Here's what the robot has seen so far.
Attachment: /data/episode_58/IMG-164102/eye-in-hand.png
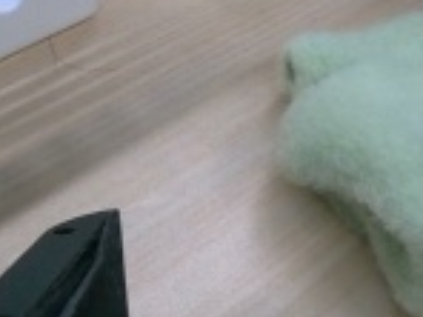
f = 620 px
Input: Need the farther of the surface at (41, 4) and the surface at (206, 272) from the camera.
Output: The surface at (41, 4) sits farther back.
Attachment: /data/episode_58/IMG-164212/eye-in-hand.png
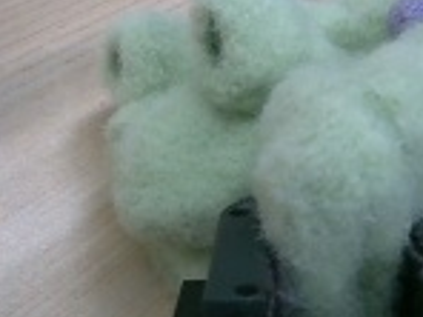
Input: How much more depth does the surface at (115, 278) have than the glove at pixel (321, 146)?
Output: Something like 4.2 cm.
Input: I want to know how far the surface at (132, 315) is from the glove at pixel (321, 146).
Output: Best guess: 5.9 cm.
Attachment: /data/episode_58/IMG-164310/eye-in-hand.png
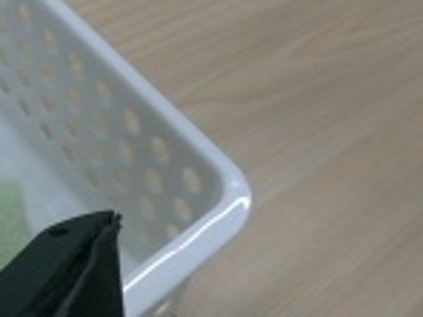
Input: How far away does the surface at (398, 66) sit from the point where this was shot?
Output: About 37.4 cm from the camera.
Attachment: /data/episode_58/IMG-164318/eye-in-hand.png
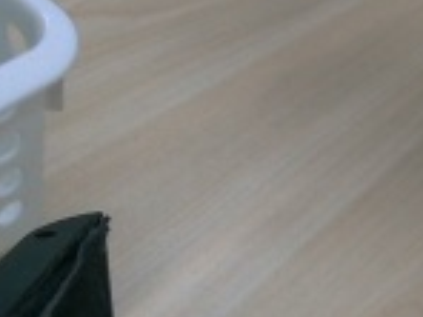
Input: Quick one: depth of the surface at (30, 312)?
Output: That's 7.1 cm.
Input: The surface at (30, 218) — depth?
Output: It's 20.2 cm away.
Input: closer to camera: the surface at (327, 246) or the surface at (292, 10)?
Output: The surface at (327, 246), by the look of it.
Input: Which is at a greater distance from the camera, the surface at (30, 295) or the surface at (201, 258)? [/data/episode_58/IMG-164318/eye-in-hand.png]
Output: The surface at (201, 258).
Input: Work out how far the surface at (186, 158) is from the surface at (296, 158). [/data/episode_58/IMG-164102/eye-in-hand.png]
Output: Around 3.1 cm.
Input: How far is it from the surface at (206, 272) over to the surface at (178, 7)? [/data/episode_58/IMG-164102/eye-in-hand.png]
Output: I'd say 8.9 cm.
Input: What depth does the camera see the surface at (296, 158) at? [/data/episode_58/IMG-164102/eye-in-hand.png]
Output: It's about 14.7 cm away.
